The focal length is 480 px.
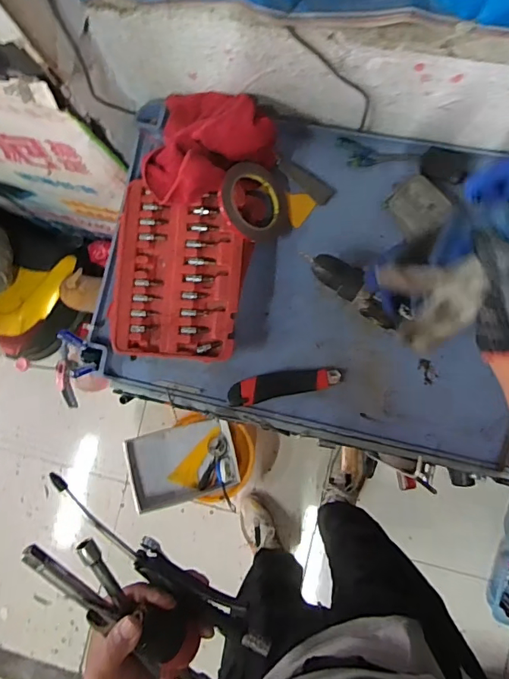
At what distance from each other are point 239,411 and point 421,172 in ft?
1.42

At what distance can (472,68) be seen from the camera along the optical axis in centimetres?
52.3

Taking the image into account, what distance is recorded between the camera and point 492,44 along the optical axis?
50.7 cm

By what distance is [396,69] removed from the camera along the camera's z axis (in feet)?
1.83

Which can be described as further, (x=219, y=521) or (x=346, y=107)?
(x=219, y=521)

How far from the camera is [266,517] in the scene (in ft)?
5.04

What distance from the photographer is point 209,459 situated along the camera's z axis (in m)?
1.48

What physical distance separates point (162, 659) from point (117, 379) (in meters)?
0.39

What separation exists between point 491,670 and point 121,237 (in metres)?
1.67

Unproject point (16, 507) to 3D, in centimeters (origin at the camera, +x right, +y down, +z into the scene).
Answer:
(-85.0, 60.1, 170.6)

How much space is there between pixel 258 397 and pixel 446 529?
1125 millimetres

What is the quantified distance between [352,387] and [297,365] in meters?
0.09

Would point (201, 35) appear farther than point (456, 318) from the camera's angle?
Yes

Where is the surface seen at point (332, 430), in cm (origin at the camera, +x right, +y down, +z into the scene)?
(11.2, 13.1, 69.1)

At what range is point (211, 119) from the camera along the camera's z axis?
640 millimetres

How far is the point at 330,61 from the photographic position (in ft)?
1.84

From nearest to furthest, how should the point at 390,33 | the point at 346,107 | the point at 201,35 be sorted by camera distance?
the point at 390,33 → the point at 201,35 → the point at 346,107

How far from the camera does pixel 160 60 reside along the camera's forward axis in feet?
2.05

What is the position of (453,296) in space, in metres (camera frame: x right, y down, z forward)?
(0.180, -0.038, 0.430)

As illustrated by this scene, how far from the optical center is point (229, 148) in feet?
2.08

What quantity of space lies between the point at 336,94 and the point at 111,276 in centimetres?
40.2

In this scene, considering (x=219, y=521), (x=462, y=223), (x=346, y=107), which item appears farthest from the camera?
(x=219, y=521)
